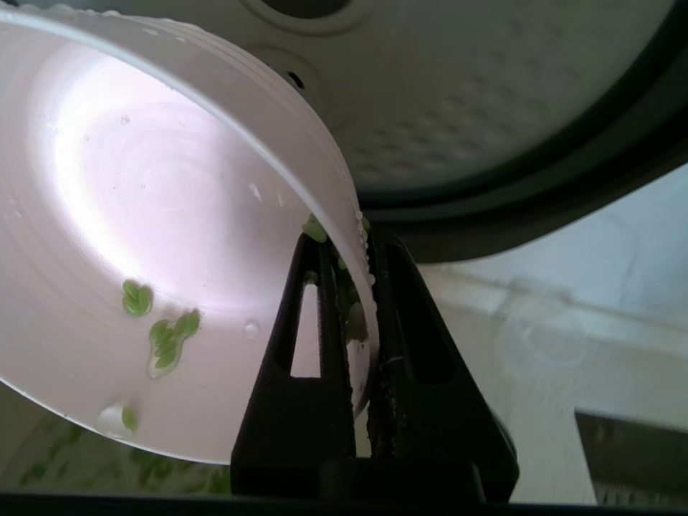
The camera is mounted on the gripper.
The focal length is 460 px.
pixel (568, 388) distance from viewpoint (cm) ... 53.7
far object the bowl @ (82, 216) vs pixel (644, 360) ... pixel (644, 360)
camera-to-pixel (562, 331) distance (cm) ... 56.6
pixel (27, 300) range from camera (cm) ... 17.5
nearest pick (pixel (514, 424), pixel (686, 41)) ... pixel (686, 41)
